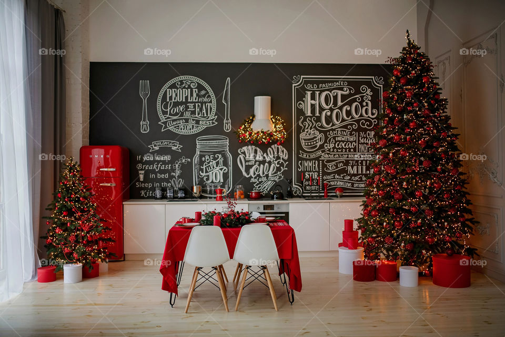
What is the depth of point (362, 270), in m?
4.832
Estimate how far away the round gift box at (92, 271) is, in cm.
500.0
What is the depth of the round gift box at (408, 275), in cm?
460.9
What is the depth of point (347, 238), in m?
5.227
